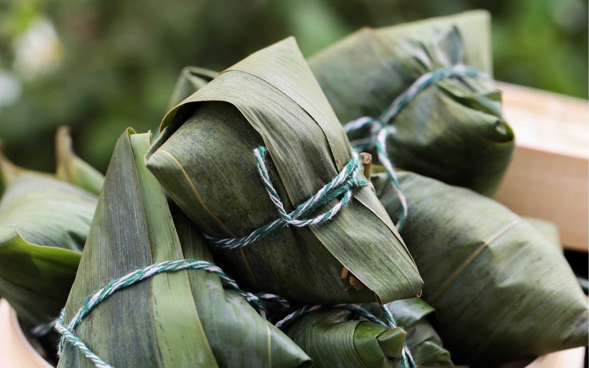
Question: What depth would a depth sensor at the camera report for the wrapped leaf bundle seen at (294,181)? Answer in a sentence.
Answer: The wrapped leaf bundle seen at (294,181) sits about 19.6 cm away.

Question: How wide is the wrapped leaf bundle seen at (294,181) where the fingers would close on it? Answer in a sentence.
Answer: It measures about 5.8 cm.

